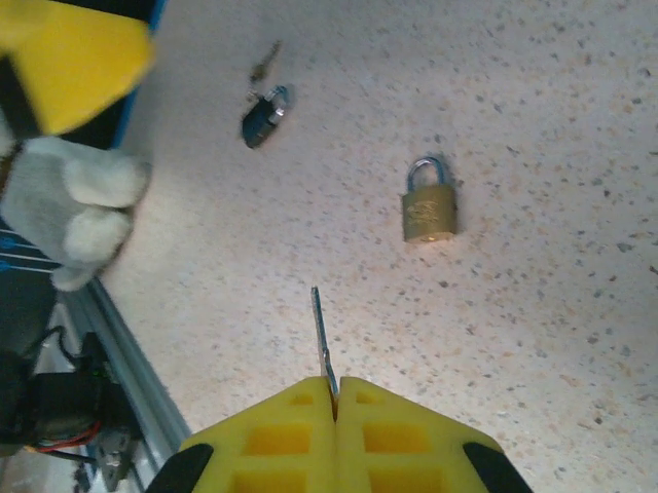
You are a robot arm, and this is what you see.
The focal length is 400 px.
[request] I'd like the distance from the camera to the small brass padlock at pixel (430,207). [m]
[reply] 0.19 meters.
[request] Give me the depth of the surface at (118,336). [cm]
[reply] 45 centimeters.
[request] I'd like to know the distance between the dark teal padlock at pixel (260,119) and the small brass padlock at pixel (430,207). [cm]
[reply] 17 centimeters.
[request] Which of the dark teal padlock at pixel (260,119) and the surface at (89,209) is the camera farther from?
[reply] The surface at (89,209).
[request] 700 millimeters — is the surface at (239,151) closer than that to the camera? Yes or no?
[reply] Yes.
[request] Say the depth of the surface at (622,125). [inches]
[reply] 6 inches.
